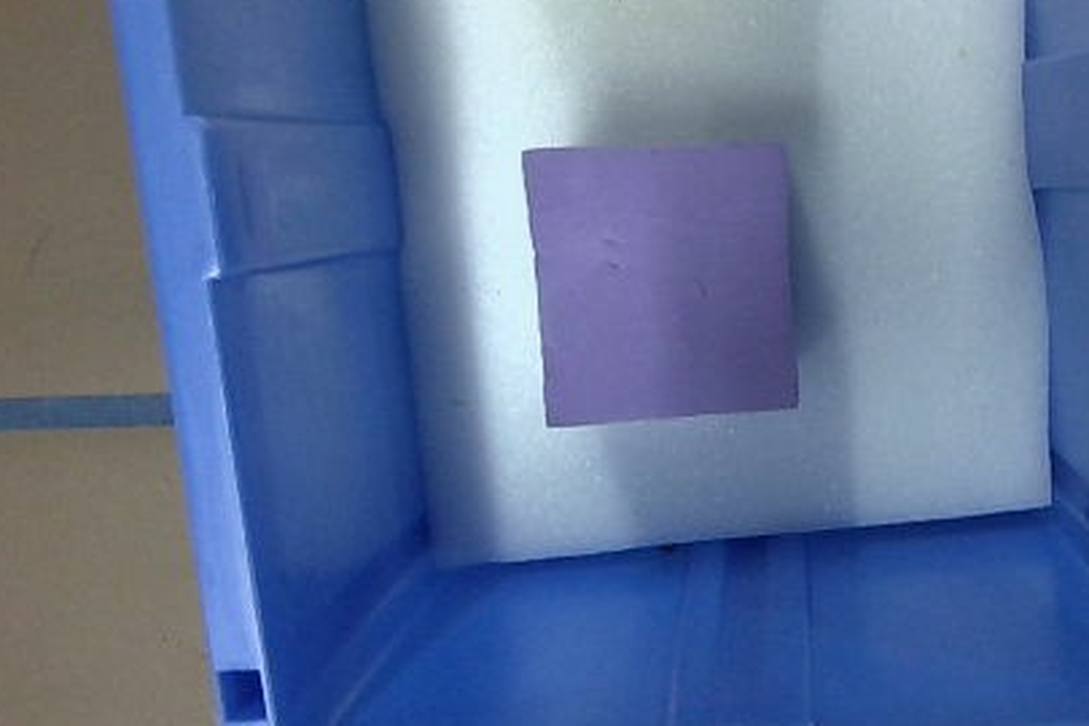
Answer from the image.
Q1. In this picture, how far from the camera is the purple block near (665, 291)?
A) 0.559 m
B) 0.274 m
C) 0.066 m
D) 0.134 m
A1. B)

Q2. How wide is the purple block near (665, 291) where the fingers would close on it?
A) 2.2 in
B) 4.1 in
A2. A)

